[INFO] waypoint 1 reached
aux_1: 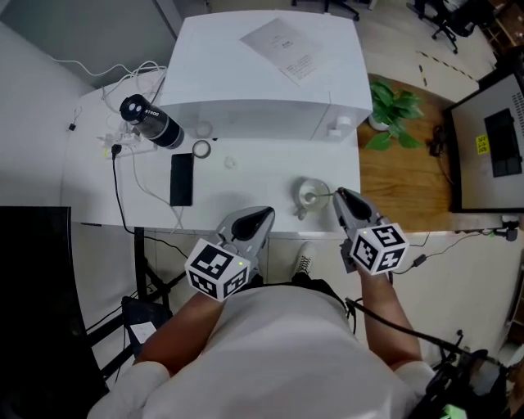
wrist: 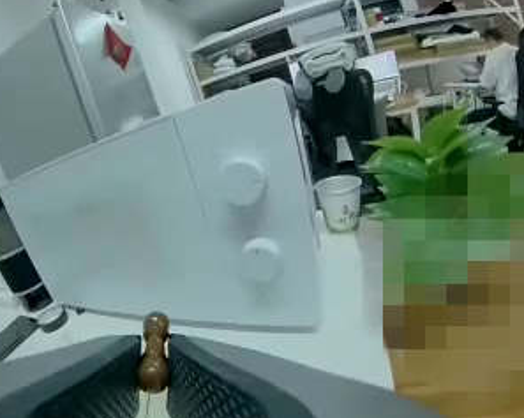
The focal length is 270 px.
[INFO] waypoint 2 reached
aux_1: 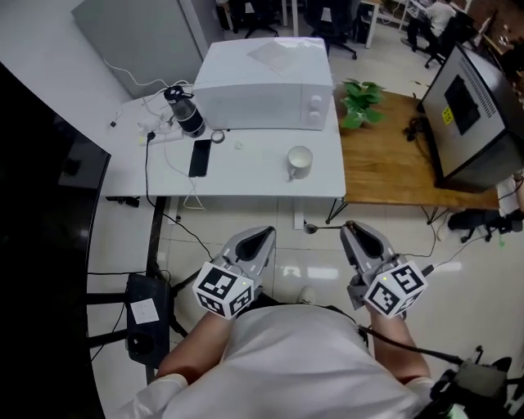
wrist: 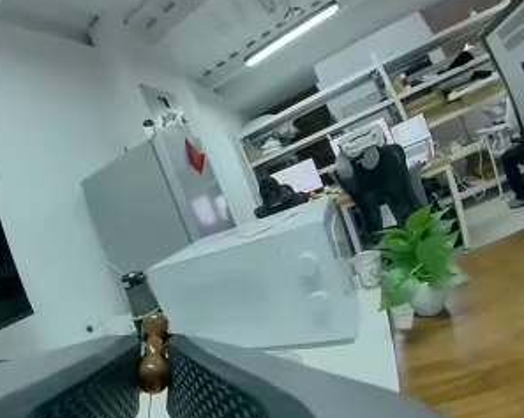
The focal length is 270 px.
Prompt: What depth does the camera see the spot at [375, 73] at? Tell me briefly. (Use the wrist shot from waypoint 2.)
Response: It's 3094 mm away.

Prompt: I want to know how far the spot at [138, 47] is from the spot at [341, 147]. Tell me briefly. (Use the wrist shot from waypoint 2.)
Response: About 1814 mm apart.

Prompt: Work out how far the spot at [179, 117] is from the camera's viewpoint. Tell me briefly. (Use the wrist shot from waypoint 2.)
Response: Roughly 2061 mm.

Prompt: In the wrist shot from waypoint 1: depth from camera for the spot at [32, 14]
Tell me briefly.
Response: Close to 876 mm.

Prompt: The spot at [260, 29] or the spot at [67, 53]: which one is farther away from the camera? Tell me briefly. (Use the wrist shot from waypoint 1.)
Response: My answer is the spot at [260, 29].

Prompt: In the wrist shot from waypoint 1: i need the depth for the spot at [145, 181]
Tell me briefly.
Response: Maybe 247 mm.

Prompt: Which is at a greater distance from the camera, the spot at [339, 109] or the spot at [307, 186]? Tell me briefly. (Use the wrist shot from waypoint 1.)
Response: That would be the spot at [339, 109].

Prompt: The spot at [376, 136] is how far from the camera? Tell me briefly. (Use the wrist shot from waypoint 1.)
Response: About 1707 mm.

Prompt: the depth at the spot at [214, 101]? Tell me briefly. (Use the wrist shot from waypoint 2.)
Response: Depth: 3685 mm.

